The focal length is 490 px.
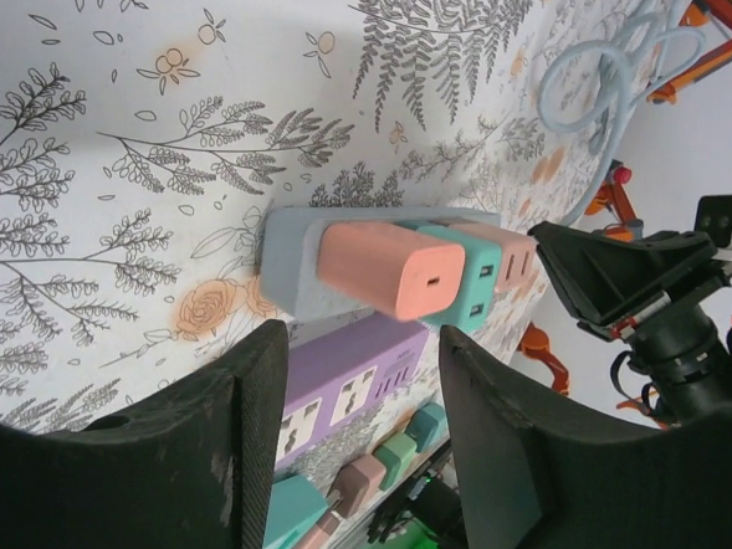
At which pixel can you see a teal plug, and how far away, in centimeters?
[469,283], 20.7 centimeters

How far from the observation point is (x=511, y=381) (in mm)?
96

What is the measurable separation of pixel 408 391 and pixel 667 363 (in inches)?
8.67

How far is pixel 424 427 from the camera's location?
52.3 cm

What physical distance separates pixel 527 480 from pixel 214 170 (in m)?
0.15

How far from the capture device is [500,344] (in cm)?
70.6

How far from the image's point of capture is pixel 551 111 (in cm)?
40.6

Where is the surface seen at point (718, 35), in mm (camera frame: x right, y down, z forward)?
(462, -313, 636)

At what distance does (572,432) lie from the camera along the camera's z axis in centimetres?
6.7

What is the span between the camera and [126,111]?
5.40 inches

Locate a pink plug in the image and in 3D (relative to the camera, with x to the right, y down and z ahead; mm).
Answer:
[388, 271], at (8, -1, 177)

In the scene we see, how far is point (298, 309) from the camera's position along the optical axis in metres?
0.21

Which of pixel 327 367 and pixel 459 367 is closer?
pixel 459 367

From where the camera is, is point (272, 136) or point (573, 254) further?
point (573, 254)

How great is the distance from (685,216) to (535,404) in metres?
0.75

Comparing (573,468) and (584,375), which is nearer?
(573,468)

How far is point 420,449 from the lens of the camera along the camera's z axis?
52.8cm

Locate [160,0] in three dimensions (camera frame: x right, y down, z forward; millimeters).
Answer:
(-56, -75, 130)

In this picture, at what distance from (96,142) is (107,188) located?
0.01 metres
